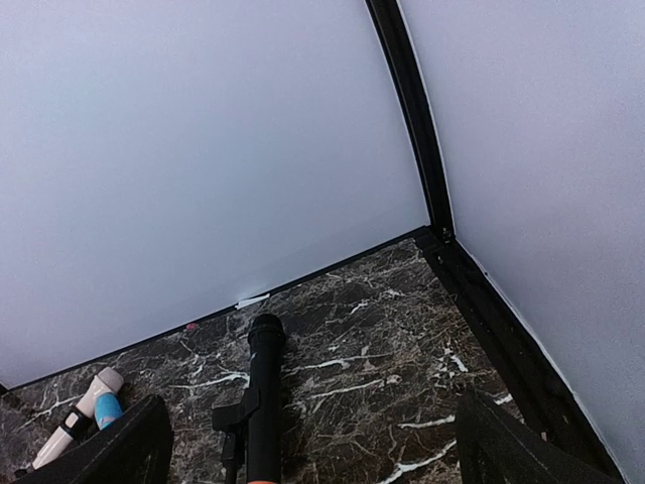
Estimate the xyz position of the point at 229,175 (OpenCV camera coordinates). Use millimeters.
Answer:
(-117, -93, 465)

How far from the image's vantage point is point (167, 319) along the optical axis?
584mm

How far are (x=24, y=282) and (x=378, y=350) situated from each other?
634 mm

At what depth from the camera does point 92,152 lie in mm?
407

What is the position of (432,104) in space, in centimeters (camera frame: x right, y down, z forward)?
(15.7, -18.2, 41.1)

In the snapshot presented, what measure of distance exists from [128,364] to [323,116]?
53.0 centimetres

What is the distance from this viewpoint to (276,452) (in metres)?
0.29

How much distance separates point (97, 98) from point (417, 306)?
1.646 ft

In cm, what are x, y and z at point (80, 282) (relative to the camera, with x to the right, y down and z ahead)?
(-41.4, 7.1, 51.5)

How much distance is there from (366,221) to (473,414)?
0.46m

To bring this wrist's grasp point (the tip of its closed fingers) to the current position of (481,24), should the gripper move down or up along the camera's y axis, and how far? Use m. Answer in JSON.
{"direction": "up", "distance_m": 0.232}

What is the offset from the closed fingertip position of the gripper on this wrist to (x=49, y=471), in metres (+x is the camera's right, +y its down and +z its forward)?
(-0.056, -0.003, -0.046)

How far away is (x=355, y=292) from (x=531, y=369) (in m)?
0.26

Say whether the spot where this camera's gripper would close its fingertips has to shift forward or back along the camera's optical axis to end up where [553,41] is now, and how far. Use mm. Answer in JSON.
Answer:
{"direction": "forward", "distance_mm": 64}

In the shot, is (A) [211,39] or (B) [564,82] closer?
(B) [564,82]

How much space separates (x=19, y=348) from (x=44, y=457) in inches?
13.90

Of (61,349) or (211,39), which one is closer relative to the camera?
(211,39)

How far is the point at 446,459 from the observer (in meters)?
0.26

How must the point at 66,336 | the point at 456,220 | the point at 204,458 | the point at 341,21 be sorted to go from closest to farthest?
1. the point at 204,458
2. the point at 341,21
3. the point at 456,220
4. the point at 66,336

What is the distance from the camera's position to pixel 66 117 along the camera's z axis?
0.37 meters

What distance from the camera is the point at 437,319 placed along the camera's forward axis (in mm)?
389

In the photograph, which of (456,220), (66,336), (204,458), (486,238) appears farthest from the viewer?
(66,336)

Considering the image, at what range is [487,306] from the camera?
1.267ft

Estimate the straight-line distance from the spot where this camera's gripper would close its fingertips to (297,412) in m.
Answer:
0.30

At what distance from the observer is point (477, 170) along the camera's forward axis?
0.37 metres

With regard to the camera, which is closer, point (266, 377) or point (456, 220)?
point (266, 377)

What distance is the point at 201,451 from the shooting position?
35.8 cm
